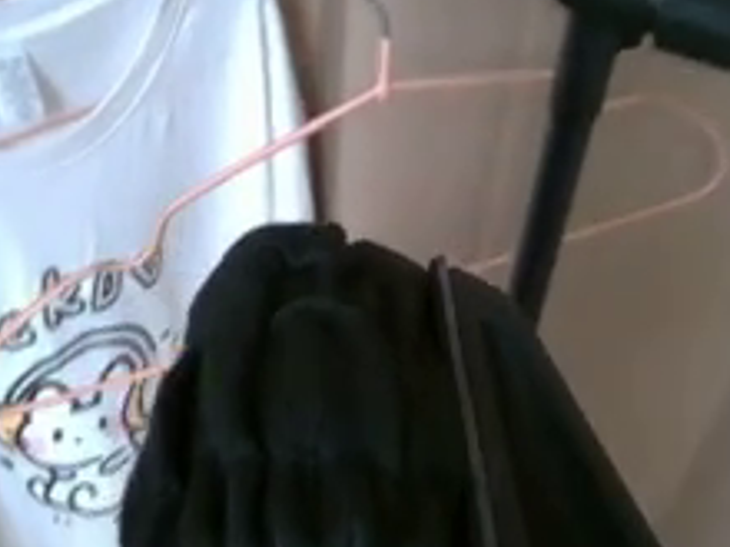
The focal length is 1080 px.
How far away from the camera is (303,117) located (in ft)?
2.737

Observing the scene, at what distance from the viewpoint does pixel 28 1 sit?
64.8cm

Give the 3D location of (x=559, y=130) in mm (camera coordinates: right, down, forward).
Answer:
(81, -58, 459)

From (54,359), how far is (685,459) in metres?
0.523

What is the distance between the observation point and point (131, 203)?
773 millimetres

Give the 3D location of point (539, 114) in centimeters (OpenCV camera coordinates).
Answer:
(12.4, -11.1, 78.5)

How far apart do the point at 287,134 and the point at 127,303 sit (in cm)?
17.5

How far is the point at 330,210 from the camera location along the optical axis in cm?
88.1

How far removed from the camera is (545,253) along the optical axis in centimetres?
49.9

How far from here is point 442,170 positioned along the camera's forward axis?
84.3cm

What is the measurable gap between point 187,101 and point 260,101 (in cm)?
5.8

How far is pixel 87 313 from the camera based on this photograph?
78.7 cm

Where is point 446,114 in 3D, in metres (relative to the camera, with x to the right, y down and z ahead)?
(0.060, -0.116, 0.812)

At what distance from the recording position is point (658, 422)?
0.895 m

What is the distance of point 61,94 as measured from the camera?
2.270 feet
